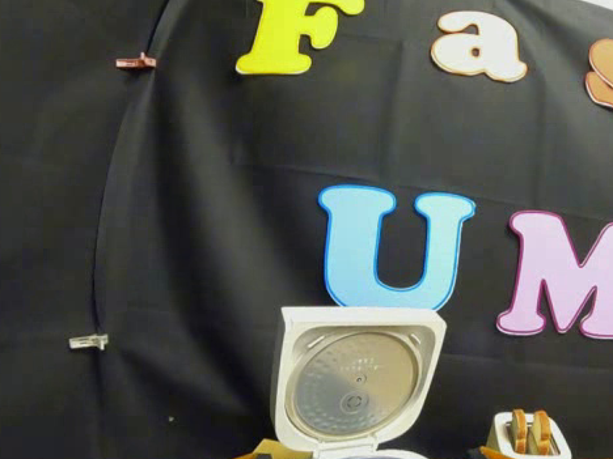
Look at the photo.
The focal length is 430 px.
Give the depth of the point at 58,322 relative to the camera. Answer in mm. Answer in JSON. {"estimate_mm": 779}
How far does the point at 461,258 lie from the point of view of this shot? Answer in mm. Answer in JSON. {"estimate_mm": 838}
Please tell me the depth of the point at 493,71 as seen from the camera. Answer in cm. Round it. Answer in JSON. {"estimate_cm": 87}
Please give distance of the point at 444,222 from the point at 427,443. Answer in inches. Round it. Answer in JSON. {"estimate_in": 23}
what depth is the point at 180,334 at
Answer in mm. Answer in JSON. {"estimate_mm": 925}
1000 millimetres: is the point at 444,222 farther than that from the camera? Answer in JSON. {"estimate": false}
